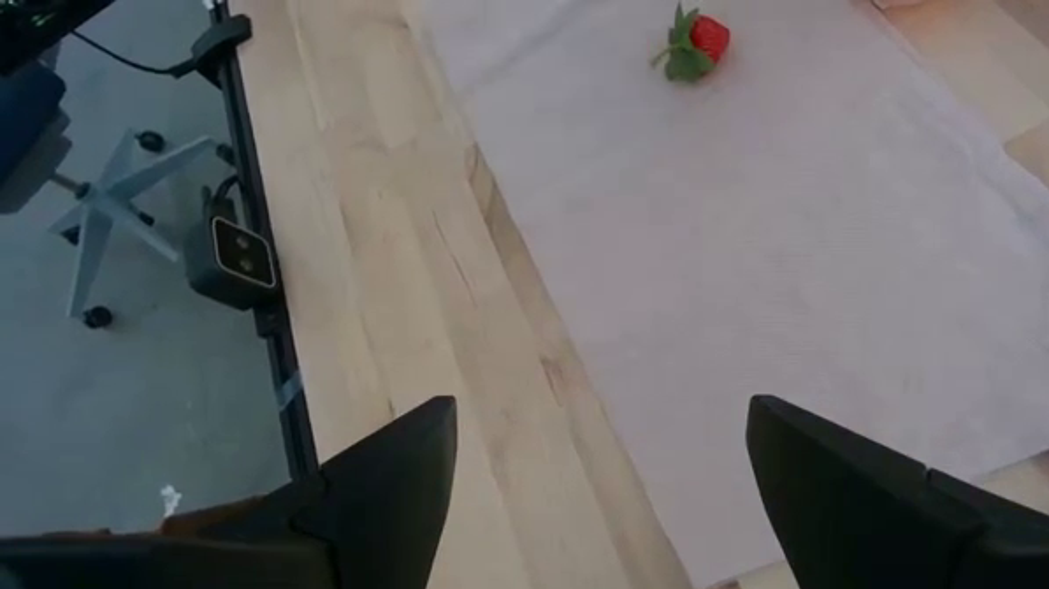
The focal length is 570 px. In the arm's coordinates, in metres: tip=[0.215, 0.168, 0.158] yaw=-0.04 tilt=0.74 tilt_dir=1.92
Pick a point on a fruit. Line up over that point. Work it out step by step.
Fruit: pixel (693, 51)
Where the gripper would land: (702, 471)
Offset right in the image ≈ 0.014 m
Offset up in the image ≈ 0.225 m
Image right, in the arm's axes = (cos(yaw), sin(yaw)) = (cos(-0.04), sin(-0.04)) = (0.999, -0.040)
Image up, in the arm's axes = (-sin(yaw), cos(yaw)) = (0.040, 0.999)
Move = offset right * image right + offset up * image up = 0.014 * (0.999, -0.040) + 0.225 * (0.040, 0.999) = (0.023, 0.224) m
New position = tip + move = (0.215, 0.168) + (0.023, 0.224) = (0.238, 0.392) m
Length of the move = sqrt(0.023^2 + 0.224^2) = 0.225 m
Lined up before moving (within 0.02 m)? 0.225 >= 0.02, so no
